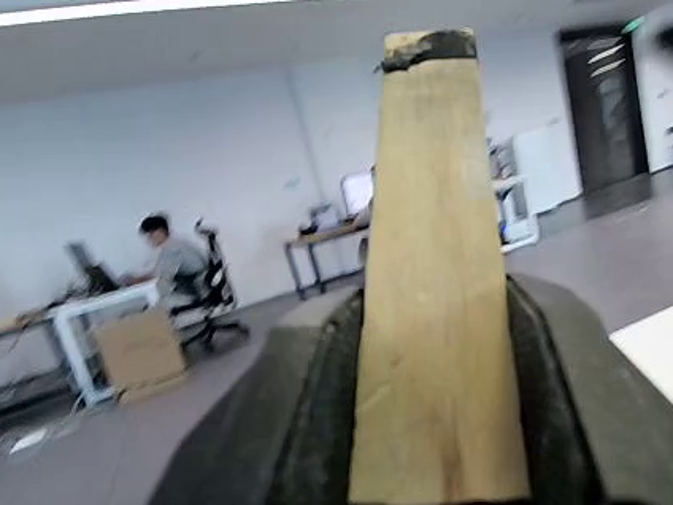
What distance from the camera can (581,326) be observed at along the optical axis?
0.068 metres

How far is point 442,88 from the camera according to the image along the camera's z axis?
11.6 centimetres

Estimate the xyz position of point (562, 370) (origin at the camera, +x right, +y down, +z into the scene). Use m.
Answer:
(0.030, 0.016, 0.060)

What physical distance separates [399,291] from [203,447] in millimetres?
43

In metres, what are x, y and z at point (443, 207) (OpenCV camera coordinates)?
(0.023, -0.010, 0.099)

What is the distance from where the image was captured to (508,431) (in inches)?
2.79

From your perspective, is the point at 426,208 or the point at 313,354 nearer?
the point at 313,354

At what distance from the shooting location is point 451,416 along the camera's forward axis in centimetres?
7.4

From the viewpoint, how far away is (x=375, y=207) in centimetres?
10.2

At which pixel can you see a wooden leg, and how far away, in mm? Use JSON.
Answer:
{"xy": [430, 221], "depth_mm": 98}

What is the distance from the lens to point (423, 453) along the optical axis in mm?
72

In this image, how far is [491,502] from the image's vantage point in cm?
6.7

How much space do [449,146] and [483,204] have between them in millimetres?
18

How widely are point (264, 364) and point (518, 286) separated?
0.045 metres

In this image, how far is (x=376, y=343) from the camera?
0.084m

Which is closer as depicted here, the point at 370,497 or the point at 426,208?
the point at 370,497
